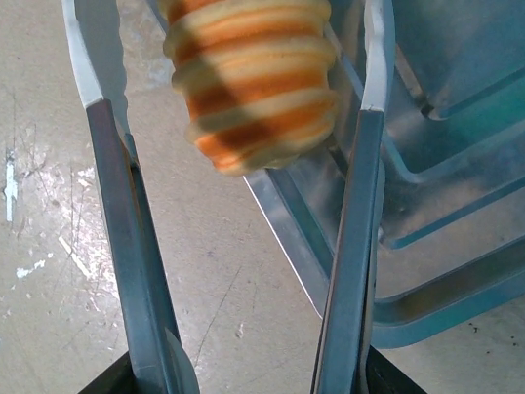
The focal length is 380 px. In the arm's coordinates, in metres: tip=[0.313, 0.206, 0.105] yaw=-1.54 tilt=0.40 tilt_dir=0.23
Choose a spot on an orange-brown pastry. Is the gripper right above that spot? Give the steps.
Orange-brown pastry: pixel (252, 59)
Spot straight below the gripper: (268, 279)
Error right in the image ≈ -0.002 m
Error up in the image ≈ 0.089 m
Image right, in the arm's axes = (cos(yaw), sin(yaw)) = (cos(-1.54), sin(-1.54)) = (0.031, -1.000)
Image up, in the arm's axes = (-sin(yaw), cos(yaw)) = (1.000, 0.031)
Move = error right · image right + error up · image up = -0.002 · (0.031, -1.000) + 0.089 · (1.000, 0.031) = (0.089, 0.005) m
New position = tip + move = (0.313, 0.206) + (0.089, 0.005) = (0.402, 0.211) m
Distance to move = √(0.089² + 0.005²) = 0.089 m
Lined up (within 0.02 m)? 0.089 ≥ 0.02, so no
